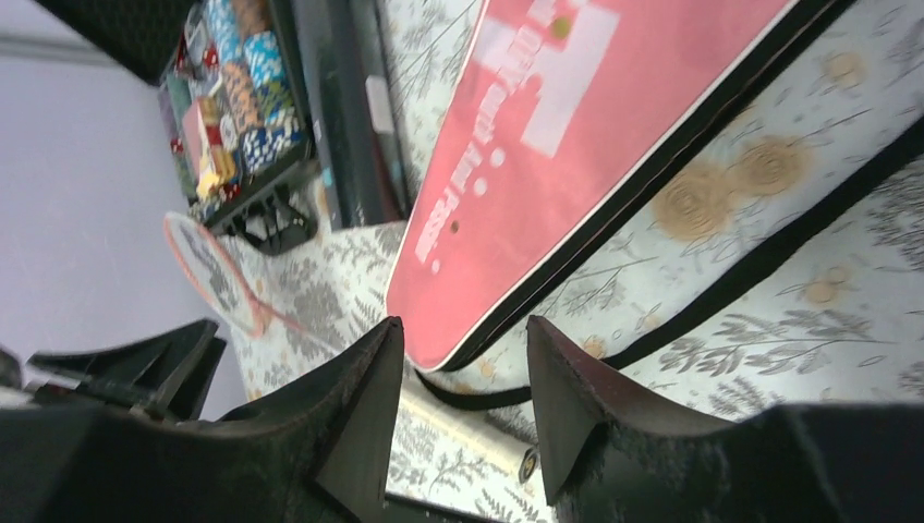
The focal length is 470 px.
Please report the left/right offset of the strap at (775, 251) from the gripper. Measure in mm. right by 161 mm
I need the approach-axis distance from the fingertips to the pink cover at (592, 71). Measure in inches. 6.5 in
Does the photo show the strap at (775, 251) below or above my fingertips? above
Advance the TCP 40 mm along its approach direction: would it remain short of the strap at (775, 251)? yes
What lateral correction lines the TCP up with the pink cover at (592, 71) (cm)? right by 7.0 cm
